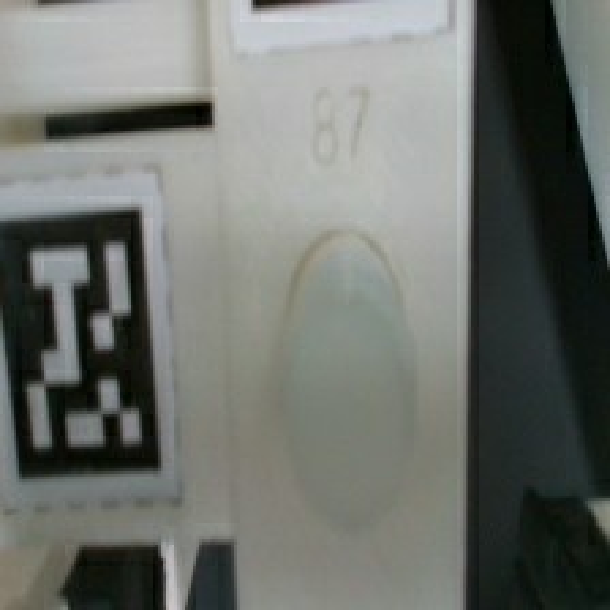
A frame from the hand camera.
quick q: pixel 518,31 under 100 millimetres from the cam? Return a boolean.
false
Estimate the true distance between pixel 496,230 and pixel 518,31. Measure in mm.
It comes to 37 millimetres.
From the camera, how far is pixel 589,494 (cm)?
Depth: 15.9 centimetres.
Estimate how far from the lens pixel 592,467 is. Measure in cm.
Depth: 15.7 centimetres.
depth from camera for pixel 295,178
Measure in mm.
Looks like 52 millimetres.
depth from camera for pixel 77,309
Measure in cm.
Around 5.5 centimetres.
